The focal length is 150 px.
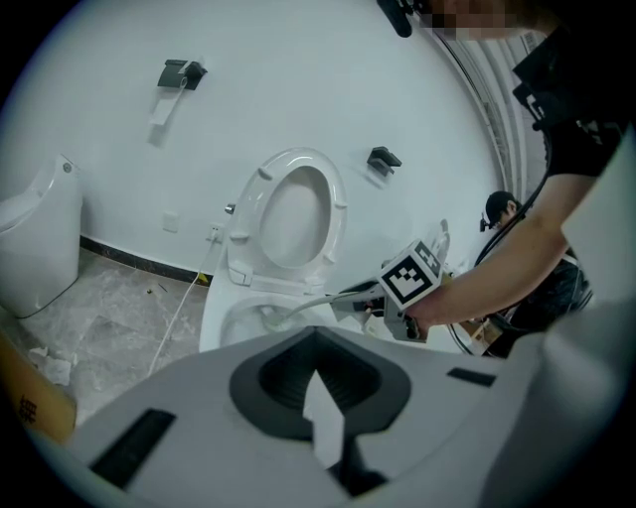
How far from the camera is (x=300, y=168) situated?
411mm

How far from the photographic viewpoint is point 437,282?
6.34 inches

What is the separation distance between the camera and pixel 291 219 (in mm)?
484

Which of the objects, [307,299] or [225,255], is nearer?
[225,255]

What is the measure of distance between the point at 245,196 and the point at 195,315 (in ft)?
2.215

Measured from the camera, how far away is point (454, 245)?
1.553 meters

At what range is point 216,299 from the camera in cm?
32.5

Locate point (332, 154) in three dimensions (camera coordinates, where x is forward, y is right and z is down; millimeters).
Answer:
(704, 80, -527)

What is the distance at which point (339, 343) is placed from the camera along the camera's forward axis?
0.265 feet

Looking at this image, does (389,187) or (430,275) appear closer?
(430,275)

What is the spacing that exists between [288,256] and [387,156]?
0.770 m

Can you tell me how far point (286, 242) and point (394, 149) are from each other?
91.1cm

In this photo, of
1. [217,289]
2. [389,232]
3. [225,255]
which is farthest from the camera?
[389,232]

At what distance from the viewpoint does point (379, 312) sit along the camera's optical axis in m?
0.235

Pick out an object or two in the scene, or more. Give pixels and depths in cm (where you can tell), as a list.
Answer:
- brush (314, 303)
- bowl (248, 319): 44.6 cm

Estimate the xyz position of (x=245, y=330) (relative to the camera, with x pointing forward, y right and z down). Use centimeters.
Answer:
(43.5, -23.5, 25.5)

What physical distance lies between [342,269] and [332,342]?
3.276 feet

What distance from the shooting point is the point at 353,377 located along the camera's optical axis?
0.066 metres
